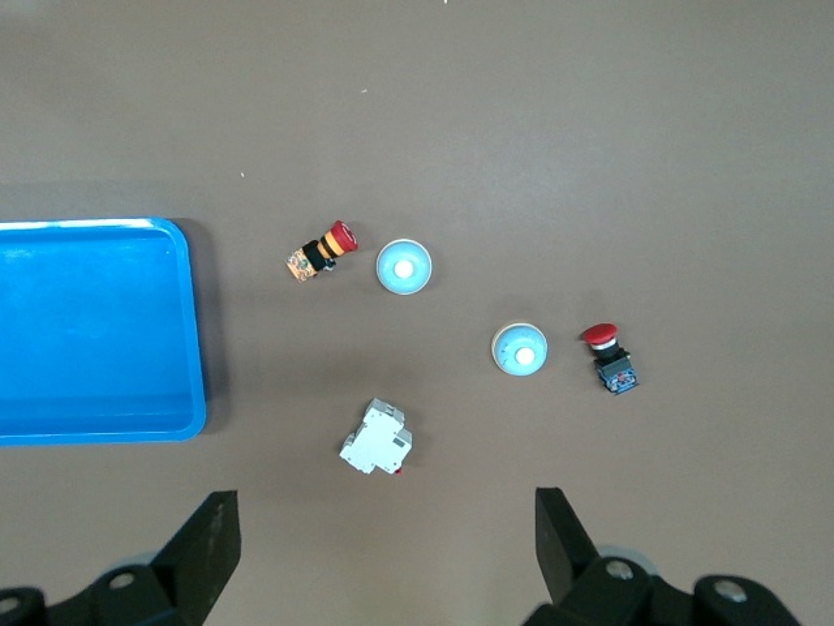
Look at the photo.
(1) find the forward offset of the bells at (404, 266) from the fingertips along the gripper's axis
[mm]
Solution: 397 millimeters
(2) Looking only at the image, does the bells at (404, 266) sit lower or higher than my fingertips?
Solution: higher
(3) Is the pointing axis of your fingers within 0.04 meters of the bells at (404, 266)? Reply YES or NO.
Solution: NO
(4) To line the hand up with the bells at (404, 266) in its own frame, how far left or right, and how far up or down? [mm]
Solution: 2 millimeters left; 67 millimeters up
